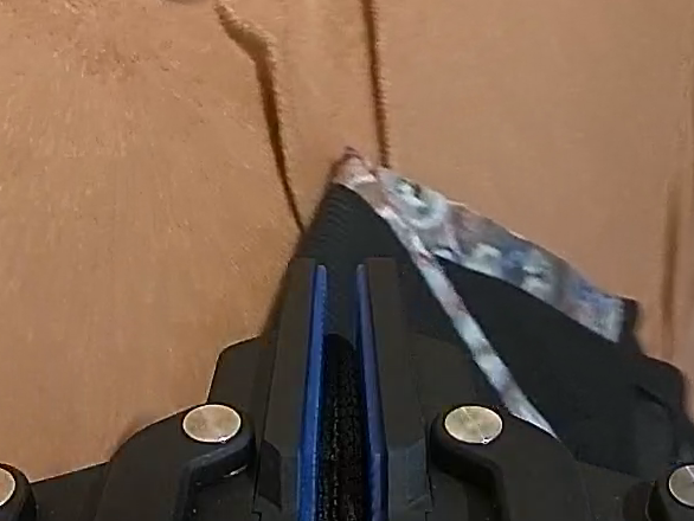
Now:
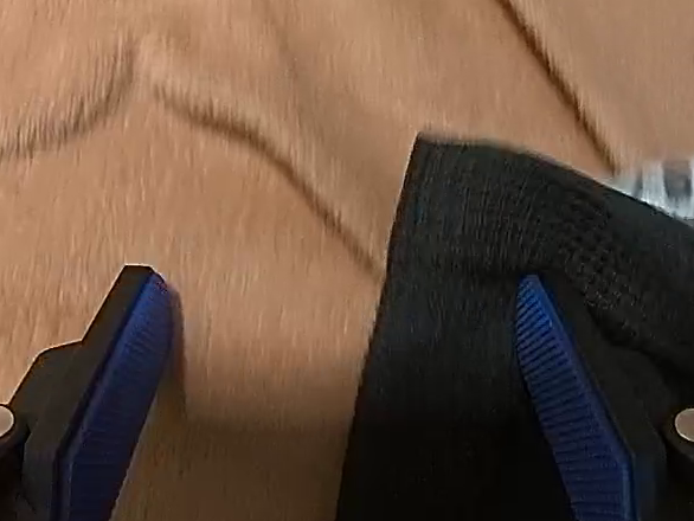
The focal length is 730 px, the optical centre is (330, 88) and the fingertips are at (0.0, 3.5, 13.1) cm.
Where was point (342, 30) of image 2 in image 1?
[307, 37]
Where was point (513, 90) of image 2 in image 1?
[358, 108]
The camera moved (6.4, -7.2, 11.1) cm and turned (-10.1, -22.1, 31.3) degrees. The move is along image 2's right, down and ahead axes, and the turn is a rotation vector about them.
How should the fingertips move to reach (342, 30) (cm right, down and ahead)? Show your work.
In image 1: (307, 37)
Lens distortion: small
With the camera's turn undone = (307, 37) rotated by (10.1, 22.1, -31.3) degrees = (526, -156)
Shift in y = -156 - 30 = -186 px
Pixels from centre = -156 - 88 = -244 px
Depth = (focal length × move down - pixels from centre × move ahead) / shift = (730 × (-7.2) - (-244) × 11.1) / (-186) = (-5256 - (-2708.4)) / (-186) = -2547.6 / (-186) = 13.7 cm
Right of the camera = (x - centre x) × depth / focal length = (342 - 330) × 13.7 / 730 = 0.2 cm
Down from the camera = (y - centre y) × depth / focal length = (30 - 88) × 13.7 / 730 = -1.1 cm
Offset = (right, down, depth) - fingertips = (0.2, -1.1, 13.7) - (0.0, 3.5, 13.1) = (0.2, -4.6, 0.6) cm
Is that point where the fingertips would close? no
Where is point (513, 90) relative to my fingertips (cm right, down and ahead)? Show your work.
In image 1: (358, 108)
Lens distortion: small
With the camera's turn undone = (358, 108) rotated by (10.1, 22.1, -31.3) degrees = (617, -122)
Shift in y = -122 - 90 = -212 px
Pixels from centre = -122 - 88 = -210 px
Depth = (focal length × move down - pixels from centre × move ahead) / shift = (730 × (-7.2) - (-210) × 11.1) / (-212) = (-5256 - (-2331)) / (-212) = -2925 / (-212) = 13.8 cm
Right of the camera = (x - centre x) × depth / focal length = (513 - 330) × 13.8 / 730 = 3.5 cm
Down from the camera = (y - centre y) × depth / focal length = (90 - 88) × 13.8 / 730 = 0.0 cm
Offset = (right, down, depth) - fingertips = (3.5, 0.0, 13.8) - (0.0, 3.5, 13.1) = (3.5, -3.5, 0.7) cm
Is that point where the fingertips would close? no
